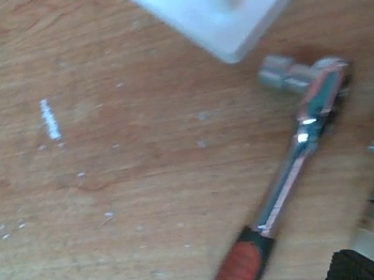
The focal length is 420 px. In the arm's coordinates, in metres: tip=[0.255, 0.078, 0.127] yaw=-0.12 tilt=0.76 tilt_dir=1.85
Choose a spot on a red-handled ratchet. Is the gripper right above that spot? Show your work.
Red-handled ratchet: pixel (269, 226)
Spot straight below the gripper: (218, 245)
Offset right in the image ≈ 0.025 m
Offset up in the image ≈ 0.008 m
Image right, in the arm's axes = (cos(yaw), sin(yaw)) = (cos(-0.12), sin(-0.12)) = (0.993, -0.120)
Image up, in the arm's axes = (-sin(yaw), cos(yaw)) = (0.120, 0.993)
Move = offset right * image right + offset up * image up = 0.025 * (0.993, -0.120) + 0.008 * (0.120, 0.993) = (0.026, 0.005) m
Target = tip + move = (0.255, 0.078) + (0.026, 0.005) = (0.281, 0.083) m
Distance to move = sqrt(0.026^2 + 0.005^2) = 0.026 m
Lined up (within 0.02 m)? 0.026 >= 0.02, so no
